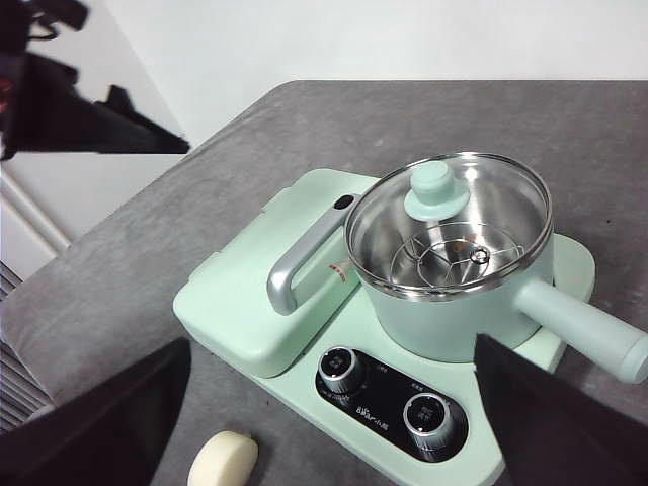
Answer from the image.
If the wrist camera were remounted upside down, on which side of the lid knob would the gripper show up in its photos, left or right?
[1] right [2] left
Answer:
1
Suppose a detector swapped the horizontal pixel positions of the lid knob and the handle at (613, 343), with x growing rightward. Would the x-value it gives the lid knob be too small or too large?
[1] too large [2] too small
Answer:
1
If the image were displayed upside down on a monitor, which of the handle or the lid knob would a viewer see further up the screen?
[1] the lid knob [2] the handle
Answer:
2
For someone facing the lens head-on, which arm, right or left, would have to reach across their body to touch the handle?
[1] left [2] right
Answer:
2
